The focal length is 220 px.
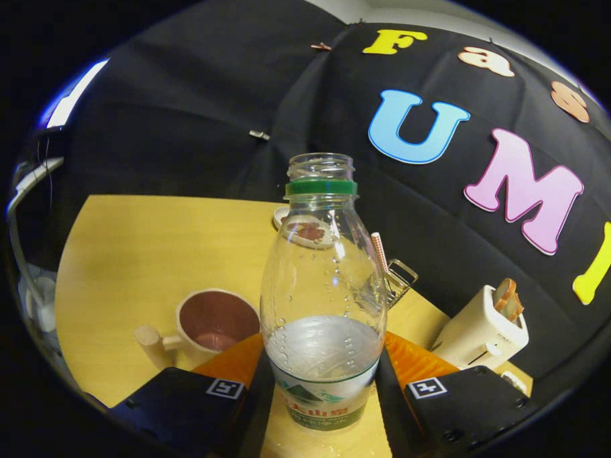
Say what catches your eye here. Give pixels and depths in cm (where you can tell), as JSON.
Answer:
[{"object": "bottle", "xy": [322, 293], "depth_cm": 8.3}, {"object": "orange ribbed coaster", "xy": [422, 360], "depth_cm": 8.1}, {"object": "small plate", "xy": [308, 229], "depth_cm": 9.0}, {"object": "cup", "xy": [213, 324]}, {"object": "worktop", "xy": [161, 246], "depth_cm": 37.7}, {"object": "toaster", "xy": [483, 330], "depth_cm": 18.8}]

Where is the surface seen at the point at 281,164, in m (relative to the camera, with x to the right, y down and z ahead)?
(-0.120, -0.354, 1.010)

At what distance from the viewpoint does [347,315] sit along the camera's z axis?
0.269 ft

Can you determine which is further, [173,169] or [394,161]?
[173,169]

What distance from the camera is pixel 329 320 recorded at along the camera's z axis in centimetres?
8.1

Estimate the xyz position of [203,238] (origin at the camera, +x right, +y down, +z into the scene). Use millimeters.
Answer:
(-234, 21, 466)

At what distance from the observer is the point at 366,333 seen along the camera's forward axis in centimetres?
8.3

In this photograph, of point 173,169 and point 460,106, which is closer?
point 460,106

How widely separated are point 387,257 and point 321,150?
549 millimetres

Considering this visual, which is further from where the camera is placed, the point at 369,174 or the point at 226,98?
the point at 226,98

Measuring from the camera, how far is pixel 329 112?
2.691 ft

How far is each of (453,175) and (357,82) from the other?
0.627 metres

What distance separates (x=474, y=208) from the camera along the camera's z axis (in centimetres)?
44.6

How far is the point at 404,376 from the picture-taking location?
7.0cm

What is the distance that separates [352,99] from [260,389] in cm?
97.7

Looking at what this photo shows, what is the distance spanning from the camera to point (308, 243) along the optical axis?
88 millimetres

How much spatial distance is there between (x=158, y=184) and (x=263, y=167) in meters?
0.527

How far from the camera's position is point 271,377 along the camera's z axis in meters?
0.089
